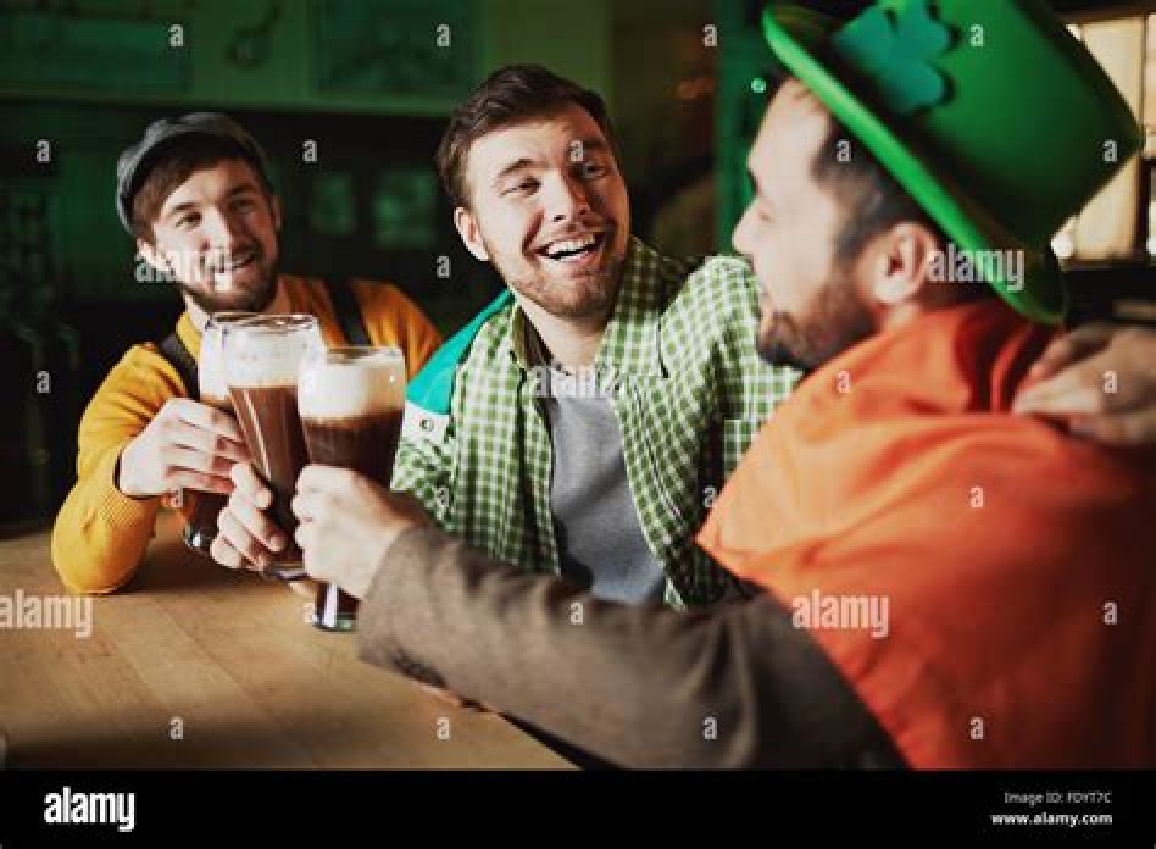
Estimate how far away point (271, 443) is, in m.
0.912
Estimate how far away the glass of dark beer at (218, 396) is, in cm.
106.4
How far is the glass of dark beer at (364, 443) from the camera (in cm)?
85.5
